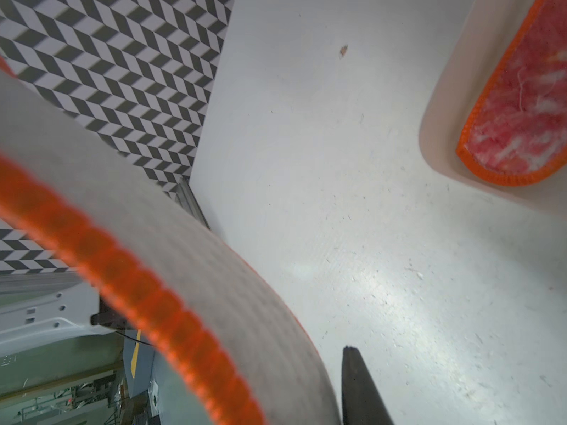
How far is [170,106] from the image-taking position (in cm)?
52.6

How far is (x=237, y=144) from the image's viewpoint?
0.406 meters

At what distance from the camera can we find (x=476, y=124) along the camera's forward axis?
14.1cm

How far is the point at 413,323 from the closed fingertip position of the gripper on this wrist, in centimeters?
12.4

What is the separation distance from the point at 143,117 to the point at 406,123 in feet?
1.675

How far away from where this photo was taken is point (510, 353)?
0.129m

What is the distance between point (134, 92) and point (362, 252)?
0.510 metres

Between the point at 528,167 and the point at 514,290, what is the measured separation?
0.227 ft

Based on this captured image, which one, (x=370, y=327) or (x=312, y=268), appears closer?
(x=370, y=327)

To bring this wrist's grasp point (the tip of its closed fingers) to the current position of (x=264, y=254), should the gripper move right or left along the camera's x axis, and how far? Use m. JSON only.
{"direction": "left", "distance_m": 0.033}

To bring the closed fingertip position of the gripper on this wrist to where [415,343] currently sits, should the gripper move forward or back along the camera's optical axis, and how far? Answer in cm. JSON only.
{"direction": "forward", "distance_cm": 7.8}

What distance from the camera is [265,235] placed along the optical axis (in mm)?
332

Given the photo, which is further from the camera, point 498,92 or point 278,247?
point 278,247

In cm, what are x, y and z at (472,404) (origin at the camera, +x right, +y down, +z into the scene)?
(12.5, 11.9, 14.1)

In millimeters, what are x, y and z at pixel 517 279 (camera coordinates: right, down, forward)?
(142, 38, 129)

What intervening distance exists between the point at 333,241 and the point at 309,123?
132 millimetres

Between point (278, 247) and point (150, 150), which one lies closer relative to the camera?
point (278, 247)

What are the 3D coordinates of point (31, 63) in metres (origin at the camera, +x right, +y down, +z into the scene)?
(-0.381, -0.211, 0.409)

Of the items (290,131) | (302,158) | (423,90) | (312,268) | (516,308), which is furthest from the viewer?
(290,131)

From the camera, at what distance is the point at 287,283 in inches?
11.43

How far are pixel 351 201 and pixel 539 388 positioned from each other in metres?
0.168

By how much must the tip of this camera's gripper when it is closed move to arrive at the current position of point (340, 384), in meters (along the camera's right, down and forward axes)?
(0.046, 0.100, 0.126)

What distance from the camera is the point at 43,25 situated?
0.396m

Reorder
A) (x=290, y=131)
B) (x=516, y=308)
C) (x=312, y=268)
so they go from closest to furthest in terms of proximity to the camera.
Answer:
(x=516, y=308) < (x=312, y=268) < (x=290, y=131)

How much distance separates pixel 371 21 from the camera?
22.2 cm

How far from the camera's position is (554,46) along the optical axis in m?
0.118

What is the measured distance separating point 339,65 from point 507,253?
21.7cm
